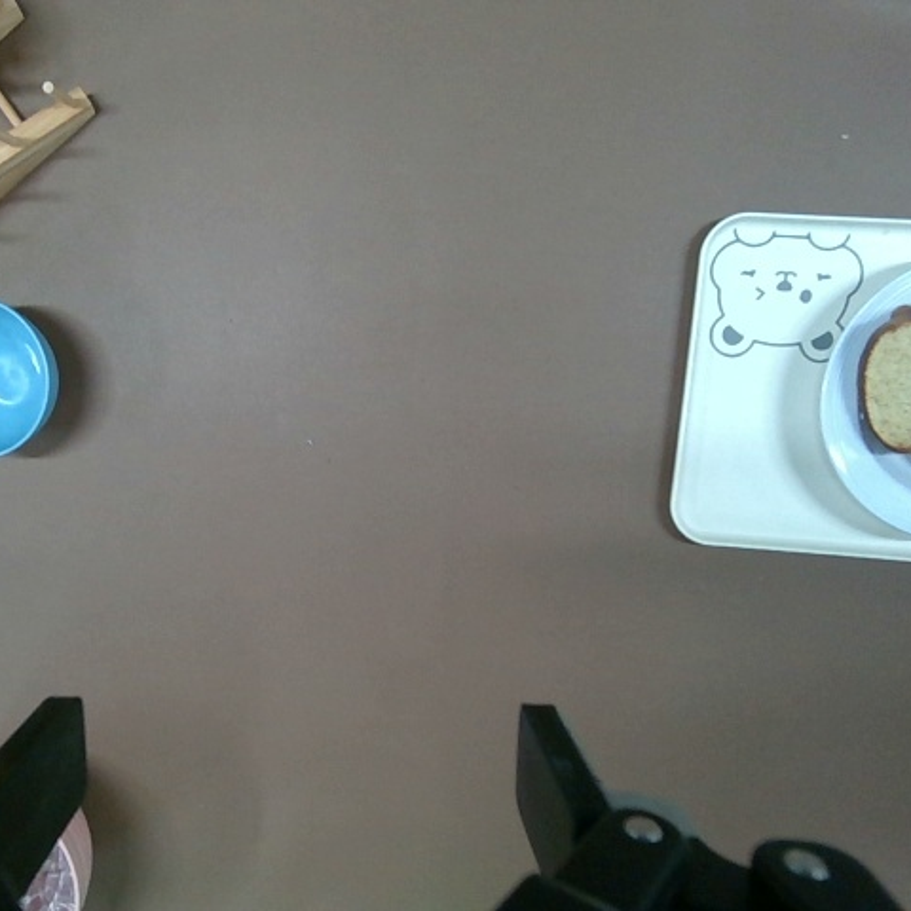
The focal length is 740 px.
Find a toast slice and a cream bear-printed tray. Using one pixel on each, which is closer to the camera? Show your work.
Toast slice: at (906, 361), depth ~ 52.6 cm
Cream bear-printed tray: at (784, 279), depth ~ 58.3 cm
Compare the depths: 52.6 < 58.3
Answer: toast slice
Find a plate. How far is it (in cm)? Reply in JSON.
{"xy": [906, 492], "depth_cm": 59.2}
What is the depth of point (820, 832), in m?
0.627
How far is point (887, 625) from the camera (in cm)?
60.3
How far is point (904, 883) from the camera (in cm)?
62.4
